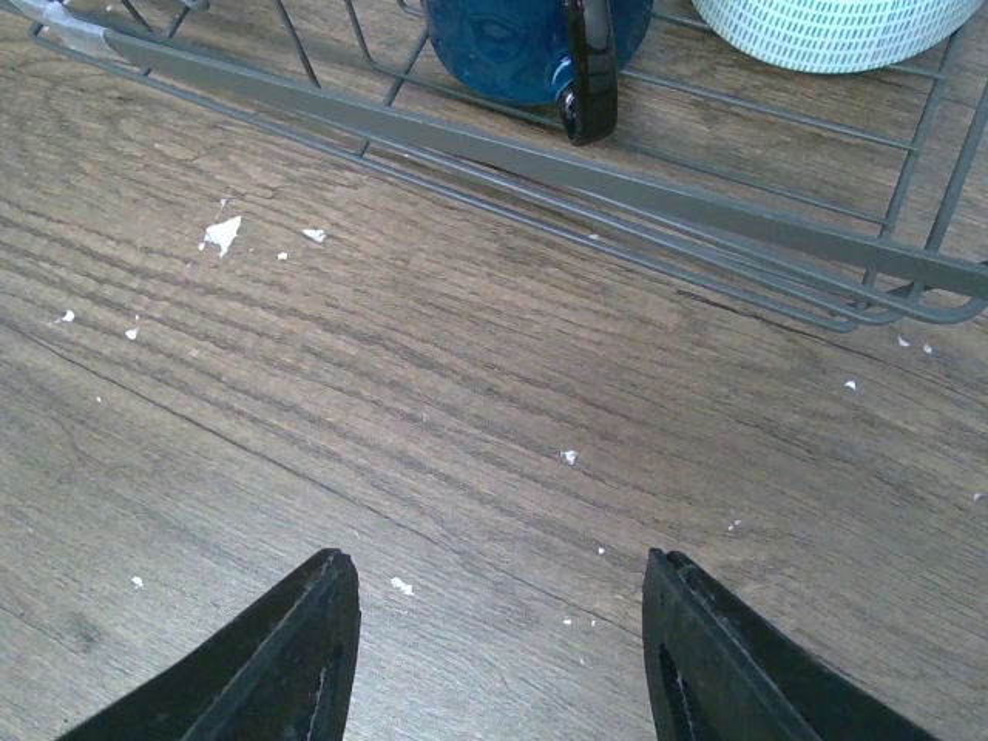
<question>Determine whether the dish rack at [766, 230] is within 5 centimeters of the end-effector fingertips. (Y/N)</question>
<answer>N.</answer>
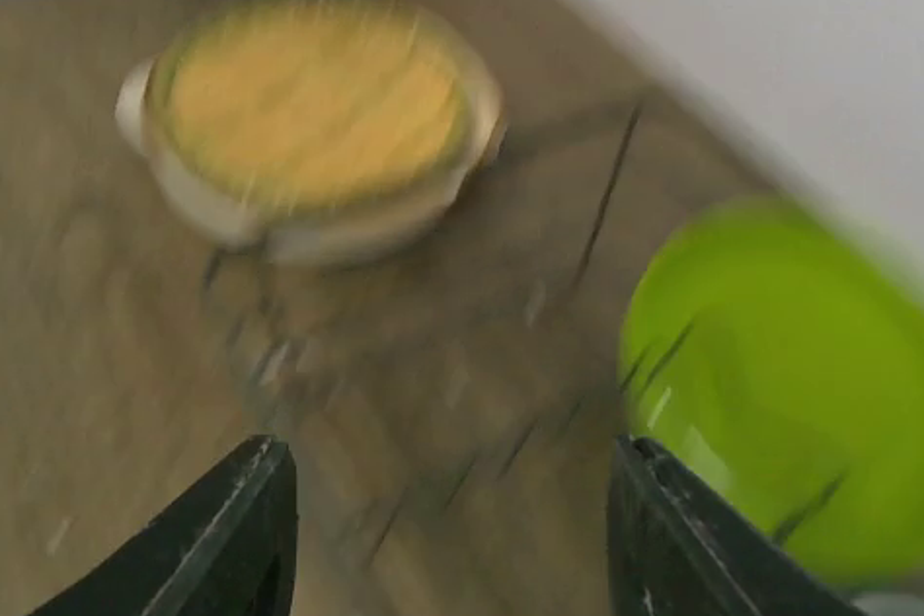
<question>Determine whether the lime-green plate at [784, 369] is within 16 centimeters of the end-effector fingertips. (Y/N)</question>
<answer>N.</answer>
